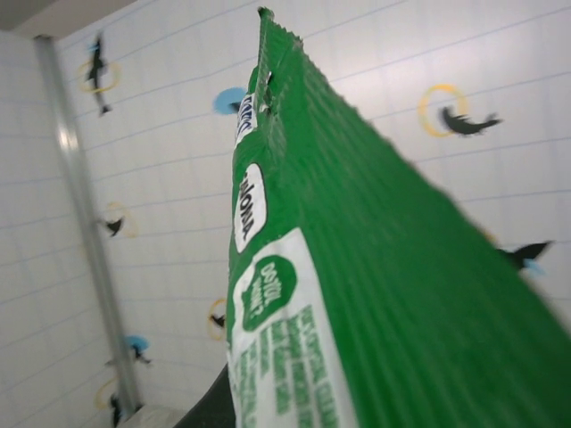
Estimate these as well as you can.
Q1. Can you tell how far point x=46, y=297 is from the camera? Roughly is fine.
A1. Maybe 78 cm.

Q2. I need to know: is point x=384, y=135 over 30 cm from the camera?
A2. yes

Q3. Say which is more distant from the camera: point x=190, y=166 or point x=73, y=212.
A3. I think point x=73, y=212.

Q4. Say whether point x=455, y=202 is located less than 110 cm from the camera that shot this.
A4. yes

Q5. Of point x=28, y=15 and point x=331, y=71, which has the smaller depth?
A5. Point x=331, y=71.

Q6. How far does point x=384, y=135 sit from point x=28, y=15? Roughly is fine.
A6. About 78 cm, straight-line.

